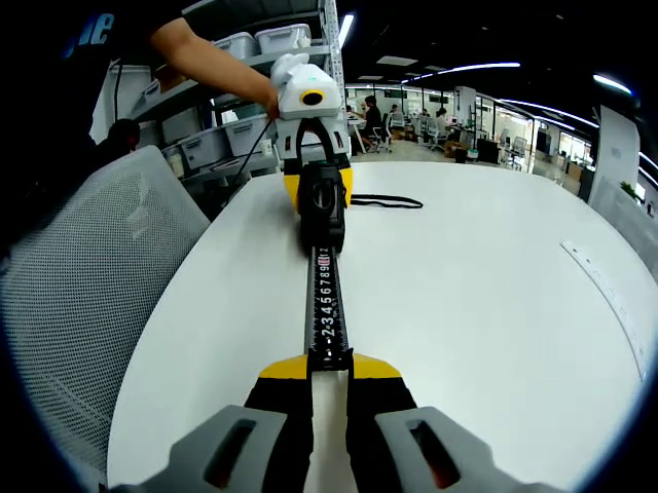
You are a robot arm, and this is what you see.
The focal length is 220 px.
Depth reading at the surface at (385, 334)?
Around 5.9 inches

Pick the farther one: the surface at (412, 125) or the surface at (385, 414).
The surface at (412, 125)

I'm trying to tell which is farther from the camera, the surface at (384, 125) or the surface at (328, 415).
The surface at (384, 125)

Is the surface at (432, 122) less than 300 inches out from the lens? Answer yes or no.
Yes

